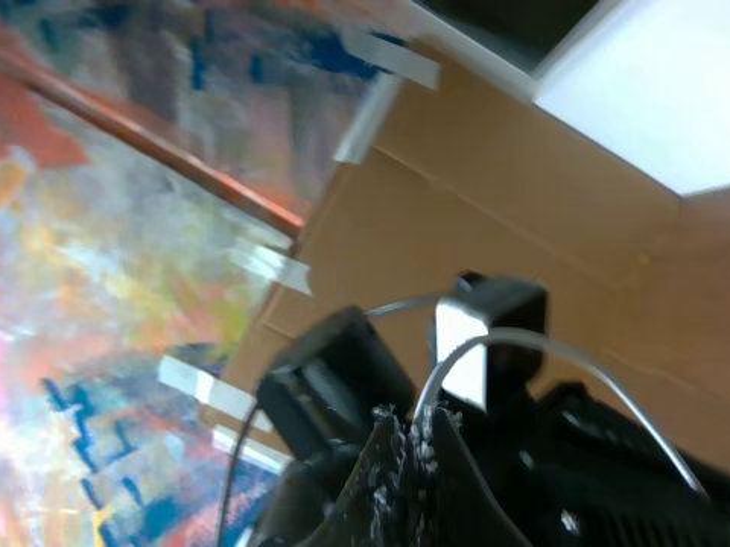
What distance is point (718,224) from the camera at (centimeters)? Tell me briefly.

Maybe 76.2 cm.

What distance is point (551,453) from the camera at (centimeters)? Tell me briefly.

Maybe 18.1 cm.

What distance is point (720,363) from the camera at (centimeters)? Tell me briefly.

Maybe 61.8 cm.

What distance is point (345,183) from the camera at (centimeters)? Tell me briefly.

Maybe 91.2 cm.

What distance is point (636,500) from the camera at (centimeters)? Tell me briefly.

Maybe 15.0 cm.

What distance is point (647,91) from the camera at (centimeters)? Tell me briefly.

Maybe 68.6 cm.

